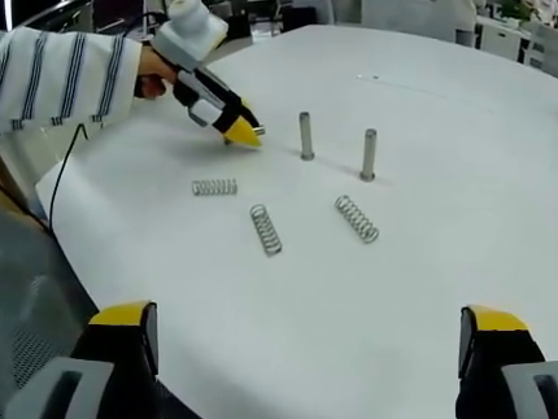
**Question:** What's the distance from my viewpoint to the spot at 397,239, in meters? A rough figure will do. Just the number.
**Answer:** 0.23

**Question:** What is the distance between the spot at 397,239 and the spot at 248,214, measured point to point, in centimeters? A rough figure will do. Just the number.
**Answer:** 14

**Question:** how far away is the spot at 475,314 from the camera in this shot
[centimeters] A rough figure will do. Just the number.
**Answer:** 7

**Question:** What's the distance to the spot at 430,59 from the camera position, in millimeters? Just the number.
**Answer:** 586

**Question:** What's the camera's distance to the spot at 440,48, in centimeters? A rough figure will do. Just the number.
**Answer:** 68

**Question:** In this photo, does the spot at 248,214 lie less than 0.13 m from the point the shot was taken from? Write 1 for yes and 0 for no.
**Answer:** 0

